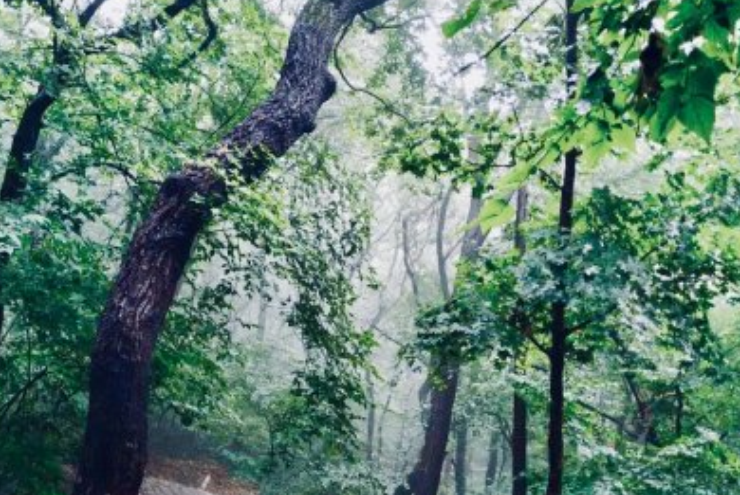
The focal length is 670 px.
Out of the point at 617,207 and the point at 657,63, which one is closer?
the point at 657,63

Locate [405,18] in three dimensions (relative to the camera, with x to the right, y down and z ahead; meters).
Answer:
(0.58, -3.82, 11.13)

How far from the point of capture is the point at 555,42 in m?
4.16

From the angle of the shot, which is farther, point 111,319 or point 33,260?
point 33,260

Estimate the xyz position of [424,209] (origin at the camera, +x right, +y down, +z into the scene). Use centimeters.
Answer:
(175, -126, 2212)

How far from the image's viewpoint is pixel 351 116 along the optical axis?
1085 cm

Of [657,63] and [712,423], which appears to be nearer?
[657,63]

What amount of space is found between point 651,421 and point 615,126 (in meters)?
7.27

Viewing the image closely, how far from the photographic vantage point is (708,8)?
4.57ft

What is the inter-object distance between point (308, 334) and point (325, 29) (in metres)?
2.96

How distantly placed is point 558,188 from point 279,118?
2816 millimetres

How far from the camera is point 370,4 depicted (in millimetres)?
7102

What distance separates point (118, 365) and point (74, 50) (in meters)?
3.54

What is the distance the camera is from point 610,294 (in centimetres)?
340

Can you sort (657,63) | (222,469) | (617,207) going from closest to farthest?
(657,63) < (617,207) < (222,469)

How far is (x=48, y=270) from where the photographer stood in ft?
21.2

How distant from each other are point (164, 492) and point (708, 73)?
18.4 metres

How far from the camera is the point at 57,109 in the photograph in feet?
23.1

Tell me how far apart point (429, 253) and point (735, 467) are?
82.8 ft

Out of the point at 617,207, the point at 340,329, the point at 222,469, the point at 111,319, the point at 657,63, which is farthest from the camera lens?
the point at 222,469

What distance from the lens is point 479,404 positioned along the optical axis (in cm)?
1421

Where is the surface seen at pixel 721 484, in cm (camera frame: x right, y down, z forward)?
(388, 261, 764)

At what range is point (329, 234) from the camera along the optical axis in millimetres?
6591
